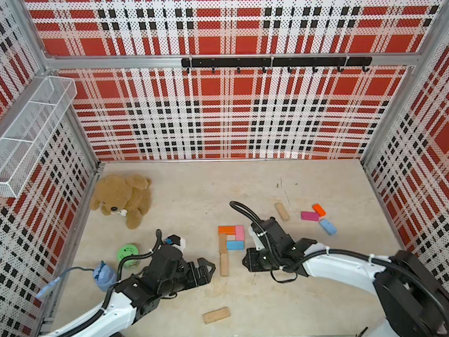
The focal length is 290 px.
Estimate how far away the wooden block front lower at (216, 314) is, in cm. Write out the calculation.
True size ~ 8.3 cm
Edge pixels: (202, 318), (230, 310)
Apparent size = sqrt((230 - 202)**2 + (318 - 310)**2) = 29 px
Depth = focal length * true size / apparent size = 290 * 8.3 / 29 = 83.0 cm
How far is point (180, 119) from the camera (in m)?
1.12
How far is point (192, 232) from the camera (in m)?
1.02
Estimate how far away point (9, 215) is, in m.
0.77
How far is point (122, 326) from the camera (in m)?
0.56
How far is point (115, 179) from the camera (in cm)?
91.4
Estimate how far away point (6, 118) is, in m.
0.75
